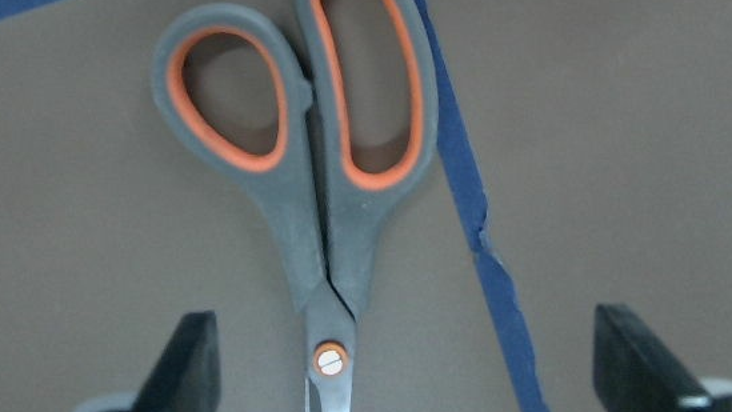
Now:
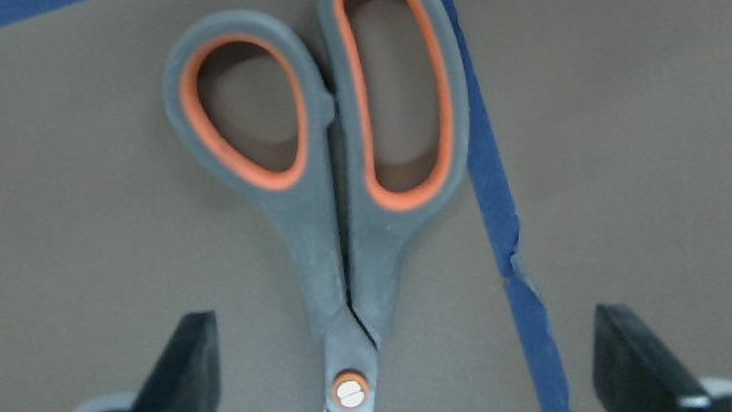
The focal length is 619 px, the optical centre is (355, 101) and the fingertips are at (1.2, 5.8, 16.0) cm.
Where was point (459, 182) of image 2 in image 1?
[429, 162]
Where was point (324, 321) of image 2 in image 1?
[305, 294]
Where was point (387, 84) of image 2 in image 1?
[361, 72]
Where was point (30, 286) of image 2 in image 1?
[28, 271]
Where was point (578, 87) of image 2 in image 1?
[540, 73]
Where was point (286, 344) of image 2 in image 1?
[269, 319]
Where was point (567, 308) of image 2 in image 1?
[533, 281]
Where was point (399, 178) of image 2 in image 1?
[373, 159]
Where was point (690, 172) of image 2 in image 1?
[647, 152]
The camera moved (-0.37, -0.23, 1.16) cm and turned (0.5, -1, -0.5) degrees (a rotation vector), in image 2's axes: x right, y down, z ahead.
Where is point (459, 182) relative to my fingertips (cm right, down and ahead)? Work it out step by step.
Same point in image 1: (429, 162)
Lens distortion: small
Corrected for the turn = (429, 162) rotated by (-0.5, 1, 0.5) degrees = (439, 168)
Disparity in x = 439 - 459 = -20 px
Pixels from centre = 439 - 355 = 84 px
Depth = (focal length * move right - pixels from centre * move ahead) / disparity = (619 * (-0.37) - 84 * 1.16) / (-20) = (-229.03 - 97.44) / (-20) = -326.47 / (-20) = 16.3 cm
Right of the camera = (x - centre x) * depth / focal length = (459 - 355) * 16.3 / 619 = 2.7 cm
Down from the camera = (y - centre y) * depth / focal length = (182 - 101) * 16.3 / 619 = 2.1 cm
From the fingertips = (right, down, depth) - fingertips = (2.7, 2.1, 16.3) - (1.2, 5.8, 16.0) = (1.5, -3.7, 0.3) cm
Is that point where the fingertips would close? no
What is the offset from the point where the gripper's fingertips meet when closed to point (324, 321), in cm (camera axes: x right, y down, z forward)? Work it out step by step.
Same point in image 1: (305, 294)
Lens distortion: small
Corrected for the turn = (305, 294) rotated by (-0.5, 1, 0.5) degrees = (314, 299)
Disparity in y = 299 - 321 = -22 px
Pixels from centre = 299 - 101 = 198 px
Depth = (focal length * move down - pixels from centre * move ahead) / disparity = (619 * (-0.23) - 198 * 1.16) / (-22) = (-142.37 - 229.68) / (-22) = -372.05 / (-22) = 16.9 cm
Right of the camera = (x - centre x) * depth / focal length = (324 - 355) * 16.9 / 619 = -0.8 cm
Down from the camera = (y - centre y) * depth / focal length = (321 - 101) * 16.9 / 619 = 6.0 cm
From the fingertips = (right, down, depth) - fingertips = (-0.8, 6.0, 16.9) - (1.2, 5.8, 16.0) = (-2.0, 0.2, 0.9) cm
Is that point where the fingertips would close? maybe
